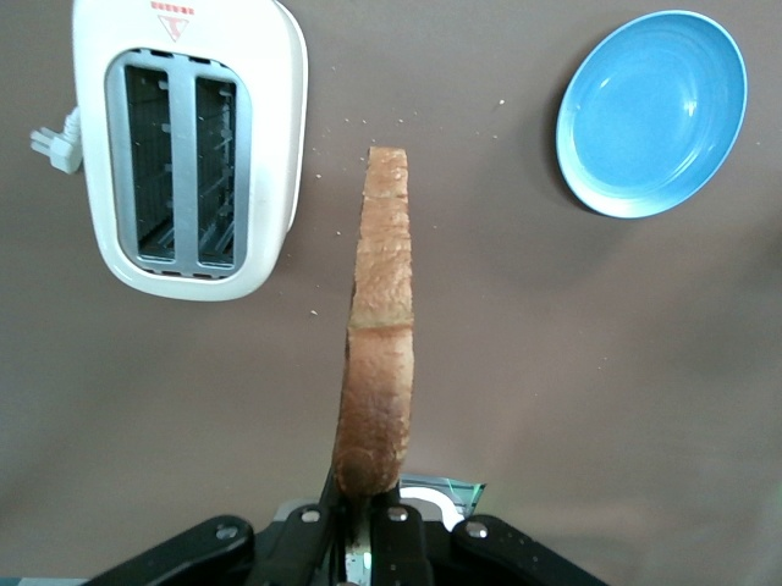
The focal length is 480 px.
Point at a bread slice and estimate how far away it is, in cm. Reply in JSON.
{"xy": [373, 427], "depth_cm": 11.7}
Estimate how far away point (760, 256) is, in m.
0.59
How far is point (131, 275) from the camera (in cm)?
33.8
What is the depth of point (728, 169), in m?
0.54
